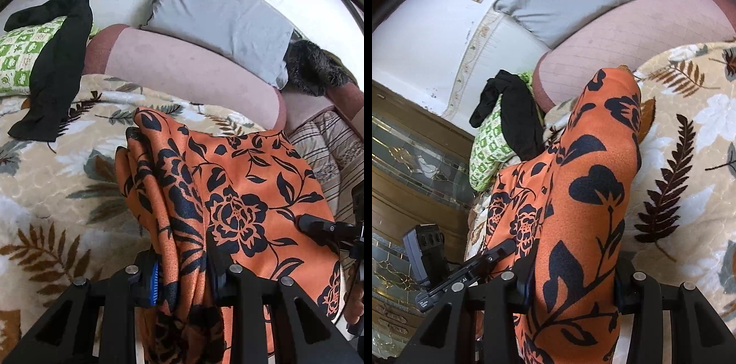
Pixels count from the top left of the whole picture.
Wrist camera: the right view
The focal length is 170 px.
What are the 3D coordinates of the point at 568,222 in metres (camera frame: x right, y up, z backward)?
(0.006, -0.018, -0.075)

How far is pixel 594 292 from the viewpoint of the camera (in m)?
0.065

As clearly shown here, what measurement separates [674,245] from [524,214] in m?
0.182

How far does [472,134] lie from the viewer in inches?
49.65

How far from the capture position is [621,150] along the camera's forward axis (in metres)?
0.083

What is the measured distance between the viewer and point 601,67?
0.378m

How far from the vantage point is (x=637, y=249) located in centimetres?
19.4

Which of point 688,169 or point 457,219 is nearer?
point 688,169

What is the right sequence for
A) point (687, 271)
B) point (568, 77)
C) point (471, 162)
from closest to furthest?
point (687, 271), point (568, 77), point (471, 162)

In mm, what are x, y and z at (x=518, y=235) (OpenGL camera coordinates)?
(-42, -61, -190)

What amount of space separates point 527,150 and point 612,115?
0.467 metres

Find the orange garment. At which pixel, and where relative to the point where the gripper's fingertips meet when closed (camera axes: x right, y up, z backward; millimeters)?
[590, 173], offset (3, 52, 46)

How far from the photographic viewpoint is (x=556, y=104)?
1.782 feet

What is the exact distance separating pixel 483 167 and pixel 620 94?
690mm

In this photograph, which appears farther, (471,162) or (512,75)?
(471,162)

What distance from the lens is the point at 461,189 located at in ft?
3.896

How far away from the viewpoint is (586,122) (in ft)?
0.318

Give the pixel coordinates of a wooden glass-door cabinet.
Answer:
(400, 168)

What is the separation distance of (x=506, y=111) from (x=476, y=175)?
33.3 centimetres
